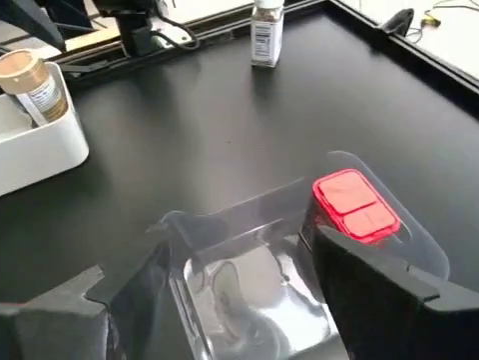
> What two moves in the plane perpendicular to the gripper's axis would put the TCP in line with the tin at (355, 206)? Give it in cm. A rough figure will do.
11 cm to the right / 6 cm down.
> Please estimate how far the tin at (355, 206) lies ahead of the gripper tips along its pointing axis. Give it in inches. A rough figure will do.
~6 in.
